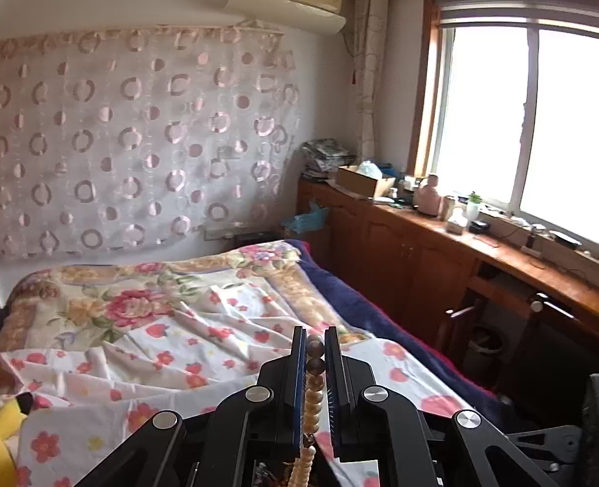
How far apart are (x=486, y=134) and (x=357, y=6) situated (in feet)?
4.569

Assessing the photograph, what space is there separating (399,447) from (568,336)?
0.825 meters

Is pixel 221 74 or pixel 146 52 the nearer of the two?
pixel 146 52

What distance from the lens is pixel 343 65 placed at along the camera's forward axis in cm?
213.2

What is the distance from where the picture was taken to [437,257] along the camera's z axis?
1376 mm

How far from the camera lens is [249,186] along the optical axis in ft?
6.997

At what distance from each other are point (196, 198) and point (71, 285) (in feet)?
3.752

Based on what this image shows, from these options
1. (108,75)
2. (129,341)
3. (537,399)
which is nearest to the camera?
(537,399)

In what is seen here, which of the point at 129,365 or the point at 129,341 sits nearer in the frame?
the point at 129,365

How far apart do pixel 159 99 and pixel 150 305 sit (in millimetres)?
1323

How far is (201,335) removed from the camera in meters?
0.885

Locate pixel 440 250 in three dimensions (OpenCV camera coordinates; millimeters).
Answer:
(693, 26, 1358)

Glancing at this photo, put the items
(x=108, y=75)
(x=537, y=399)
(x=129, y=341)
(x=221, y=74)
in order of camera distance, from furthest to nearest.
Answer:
(x=221, y=74), (x=108, y=75), (x=129, y=341), (x=537, y=399)

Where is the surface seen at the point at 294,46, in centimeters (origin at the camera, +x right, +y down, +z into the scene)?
(-5.5, -147.2, 188.5)

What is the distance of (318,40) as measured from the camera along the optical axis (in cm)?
194.7

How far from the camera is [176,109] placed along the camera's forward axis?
167.3cm

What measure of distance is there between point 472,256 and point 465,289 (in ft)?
0.532

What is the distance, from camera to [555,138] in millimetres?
1106

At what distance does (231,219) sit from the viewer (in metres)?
2.159

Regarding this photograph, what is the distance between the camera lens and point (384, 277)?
169.2 cm

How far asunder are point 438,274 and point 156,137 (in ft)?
6.018

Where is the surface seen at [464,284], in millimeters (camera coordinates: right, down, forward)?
(775, 184, 1247)
